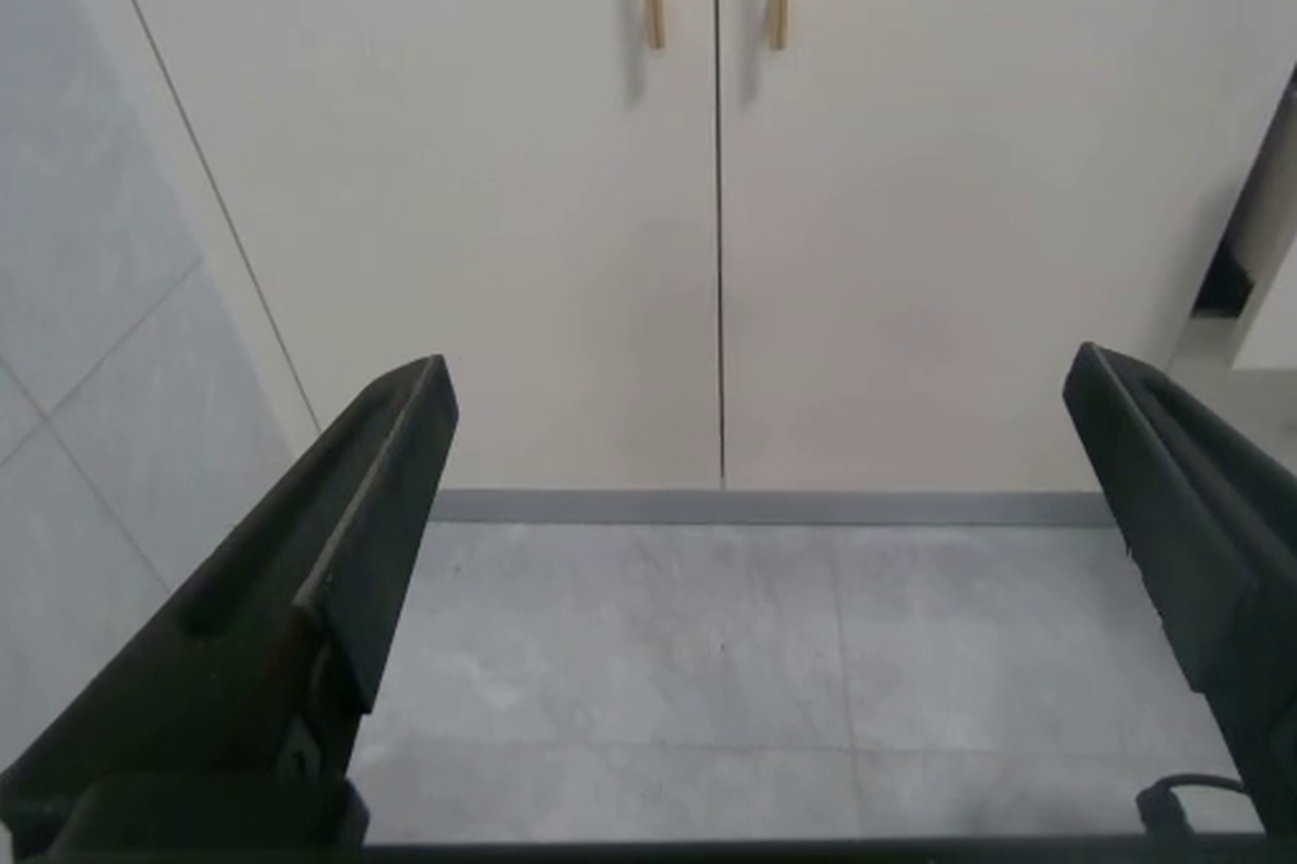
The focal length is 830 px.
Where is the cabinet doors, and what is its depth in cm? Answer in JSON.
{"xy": [707, 202], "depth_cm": 66.2}
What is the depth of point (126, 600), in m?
0.593
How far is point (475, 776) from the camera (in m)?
0.769
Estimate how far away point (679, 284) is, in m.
0.714
